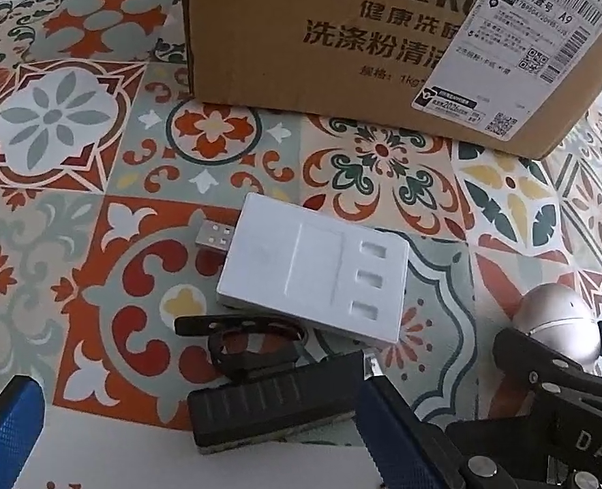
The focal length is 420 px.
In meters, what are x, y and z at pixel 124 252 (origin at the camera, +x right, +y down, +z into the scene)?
(-0.076, 0.003, 0.171)

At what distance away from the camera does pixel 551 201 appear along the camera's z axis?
0.807 feet

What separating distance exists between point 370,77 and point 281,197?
0.08 metres

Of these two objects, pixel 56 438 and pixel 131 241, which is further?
pixel 131 241

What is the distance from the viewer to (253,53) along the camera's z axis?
0.598 ft

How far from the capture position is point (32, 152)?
18.4cm

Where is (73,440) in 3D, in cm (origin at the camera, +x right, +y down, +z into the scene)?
(-8.4, 7.7, 13.2)

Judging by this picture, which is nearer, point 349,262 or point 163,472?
point 163,472

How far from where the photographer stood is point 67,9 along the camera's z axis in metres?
0.25

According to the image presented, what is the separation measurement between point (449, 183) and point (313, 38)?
11.0 centimetres

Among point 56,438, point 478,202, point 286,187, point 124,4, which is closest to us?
point 56,438

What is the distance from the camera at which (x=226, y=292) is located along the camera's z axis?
0.15 m

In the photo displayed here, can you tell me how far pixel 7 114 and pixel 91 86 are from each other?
54mm

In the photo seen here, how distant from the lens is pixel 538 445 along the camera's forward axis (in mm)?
133

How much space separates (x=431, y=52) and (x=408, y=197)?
0.250ft

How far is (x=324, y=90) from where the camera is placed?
0.21 meters

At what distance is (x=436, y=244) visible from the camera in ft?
0.68

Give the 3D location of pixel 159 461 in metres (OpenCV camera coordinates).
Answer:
(-0.050, 0.083, 0.137)

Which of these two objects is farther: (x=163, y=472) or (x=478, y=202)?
(x=478, y=202)

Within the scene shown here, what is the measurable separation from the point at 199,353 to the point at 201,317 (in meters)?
0.02

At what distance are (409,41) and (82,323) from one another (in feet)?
0.63

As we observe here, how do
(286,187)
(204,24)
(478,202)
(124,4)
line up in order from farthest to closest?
(124,4) > (478,202) > (286,187) > (204,24)

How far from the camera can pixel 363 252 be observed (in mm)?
176
